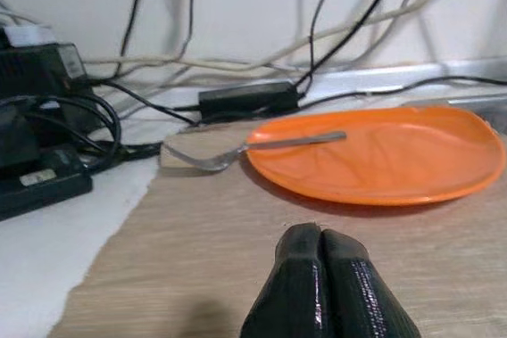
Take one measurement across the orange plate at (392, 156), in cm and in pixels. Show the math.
Real span ≈ 21.6 cm
Edges: (250, 159), (505, 154)
Span in the image = √((505 − 250)² + (159 − 154)²) = 255 px
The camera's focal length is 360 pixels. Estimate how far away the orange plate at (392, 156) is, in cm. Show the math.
Distance = focal length × real span ÷ span in the image = 360 × 21.6 ÷ 255 = 30.5 cm
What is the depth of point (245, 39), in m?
0.497
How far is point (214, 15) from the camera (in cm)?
47.8
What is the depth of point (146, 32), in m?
0.481
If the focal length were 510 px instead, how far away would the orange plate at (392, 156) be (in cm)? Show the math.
Distance = focal length × real span ÷ span in the image = 510 × 21.6 ÷ 255 = 43.2 cm
